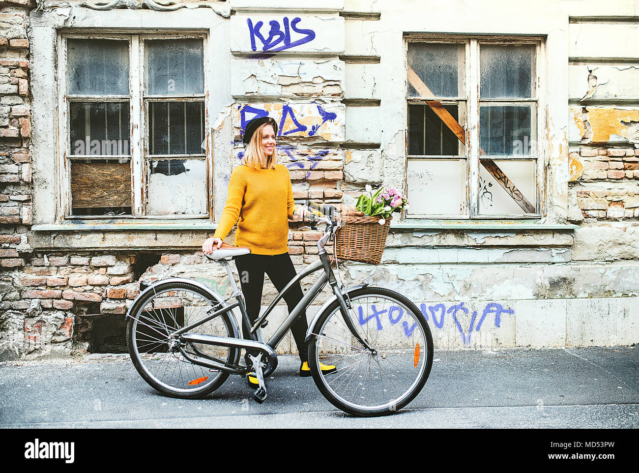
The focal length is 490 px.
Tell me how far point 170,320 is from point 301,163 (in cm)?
181

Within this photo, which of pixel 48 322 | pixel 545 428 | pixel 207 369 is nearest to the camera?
pixel 545 428

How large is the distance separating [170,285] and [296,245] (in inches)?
55.5

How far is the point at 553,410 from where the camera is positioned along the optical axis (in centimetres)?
316

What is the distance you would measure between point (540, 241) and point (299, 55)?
9.27ft

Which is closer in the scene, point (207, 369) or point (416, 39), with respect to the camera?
point (207, 369)

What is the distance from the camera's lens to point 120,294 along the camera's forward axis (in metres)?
4.29

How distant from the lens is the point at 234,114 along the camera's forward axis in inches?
170

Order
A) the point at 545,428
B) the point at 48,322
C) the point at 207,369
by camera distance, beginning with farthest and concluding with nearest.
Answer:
the point at 48,322 → the point at 207,369 → the point at 545,428

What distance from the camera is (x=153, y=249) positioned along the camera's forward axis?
4.34 meters

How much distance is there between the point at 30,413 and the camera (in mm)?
3129

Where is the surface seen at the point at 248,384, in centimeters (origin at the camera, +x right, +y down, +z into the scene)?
(-51, 107, 353)

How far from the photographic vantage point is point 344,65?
14.3ft

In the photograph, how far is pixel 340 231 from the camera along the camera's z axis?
283 cm

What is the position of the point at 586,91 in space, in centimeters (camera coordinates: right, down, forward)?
(254, -138, 462)

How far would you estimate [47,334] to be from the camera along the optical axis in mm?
4266

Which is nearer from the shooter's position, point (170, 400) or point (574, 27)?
point (170, 400)

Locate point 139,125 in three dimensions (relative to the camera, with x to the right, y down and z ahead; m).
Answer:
(-1.65, -1.02, 4.45)

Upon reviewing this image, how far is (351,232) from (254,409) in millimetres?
1354

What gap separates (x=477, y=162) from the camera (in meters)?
4.71

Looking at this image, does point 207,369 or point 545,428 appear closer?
point 545,428

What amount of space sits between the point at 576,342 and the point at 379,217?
9.41ft

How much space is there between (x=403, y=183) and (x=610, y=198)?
2.01m
